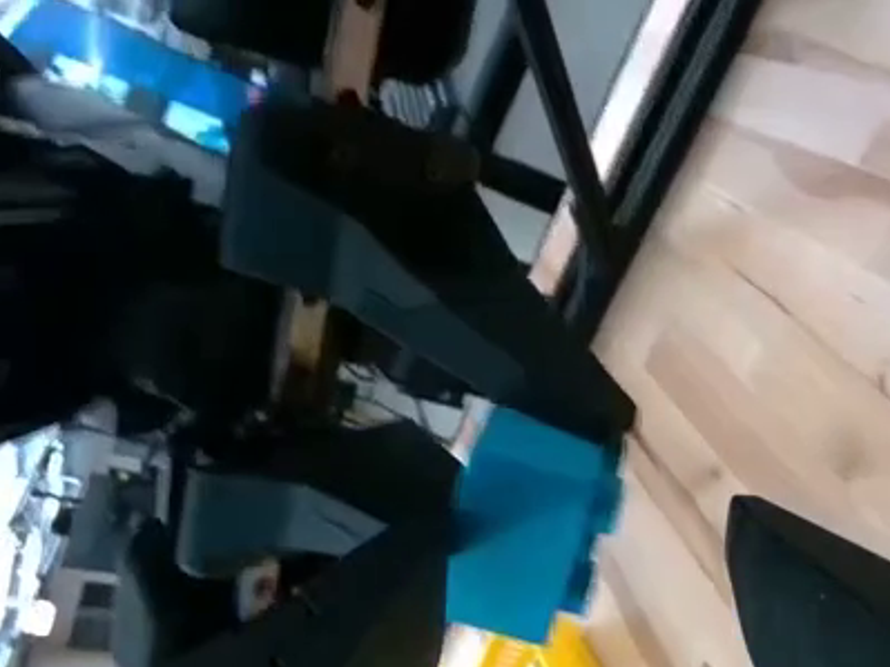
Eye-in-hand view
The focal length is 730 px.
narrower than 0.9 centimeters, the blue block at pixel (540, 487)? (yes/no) No
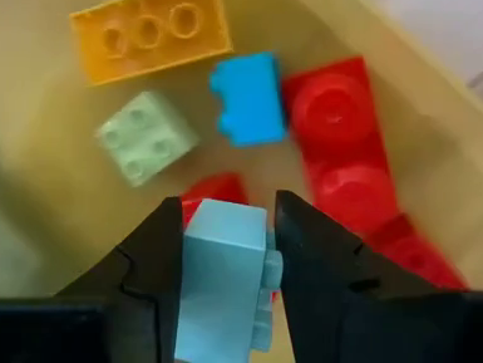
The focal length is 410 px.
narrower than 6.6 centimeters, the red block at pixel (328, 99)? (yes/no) Yes
